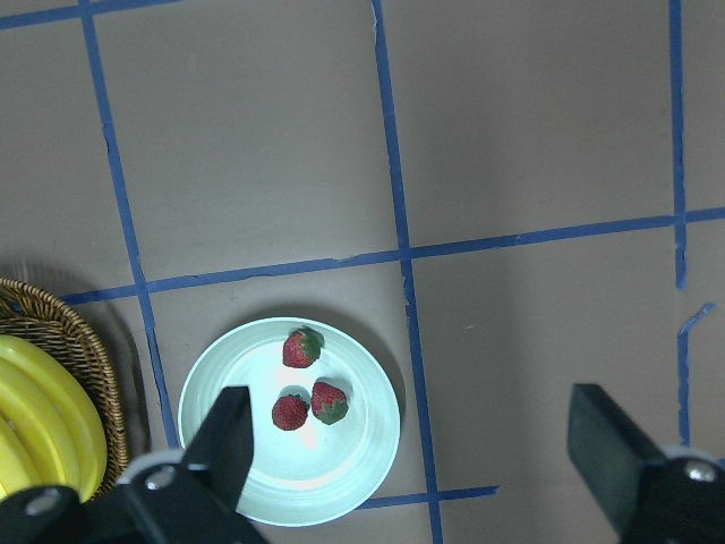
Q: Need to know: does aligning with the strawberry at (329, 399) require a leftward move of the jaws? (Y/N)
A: Y
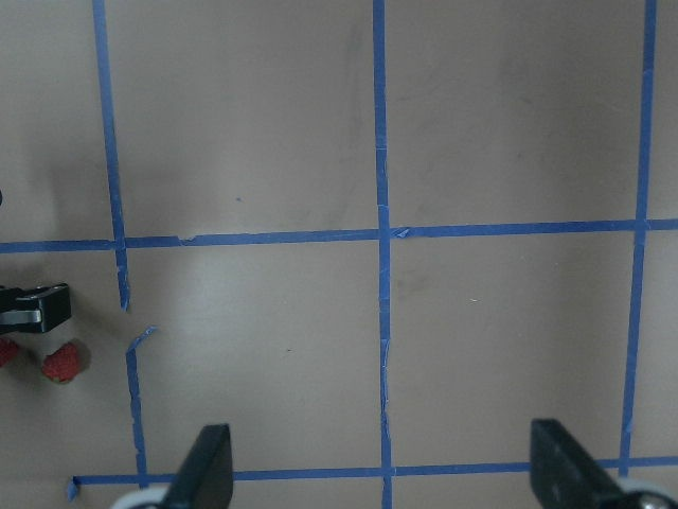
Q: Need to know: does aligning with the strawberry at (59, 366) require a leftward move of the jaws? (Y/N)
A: Y
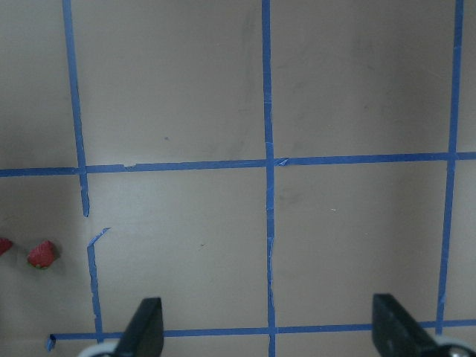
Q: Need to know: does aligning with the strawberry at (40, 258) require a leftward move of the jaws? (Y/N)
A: Y
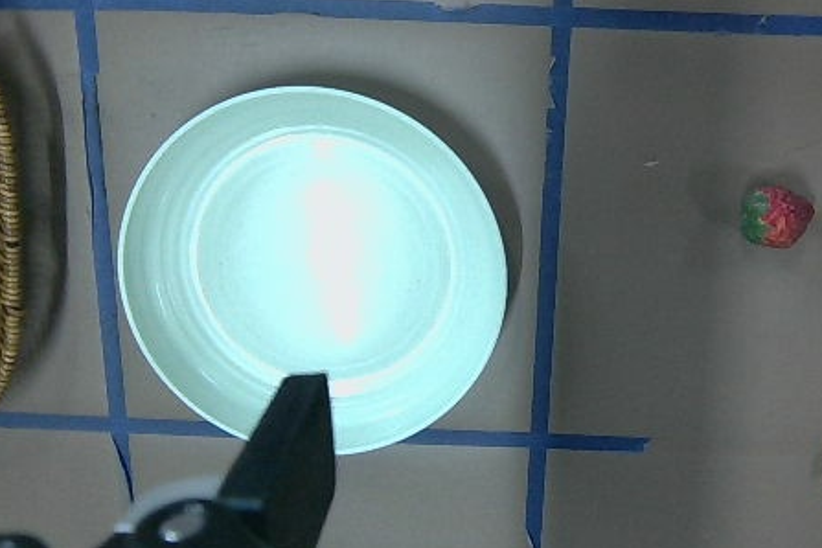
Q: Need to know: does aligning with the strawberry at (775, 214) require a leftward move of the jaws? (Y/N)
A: N
